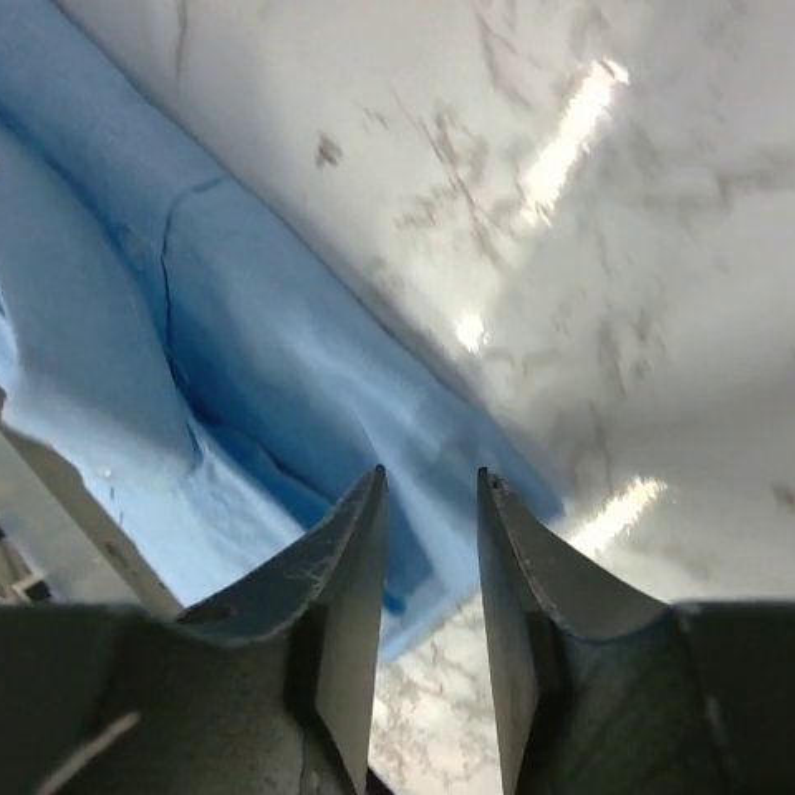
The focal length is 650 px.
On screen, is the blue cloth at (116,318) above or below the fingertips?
above

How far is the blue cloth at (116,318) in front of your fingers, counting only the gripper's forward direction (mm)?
40

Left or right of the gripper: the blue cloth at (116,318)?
left

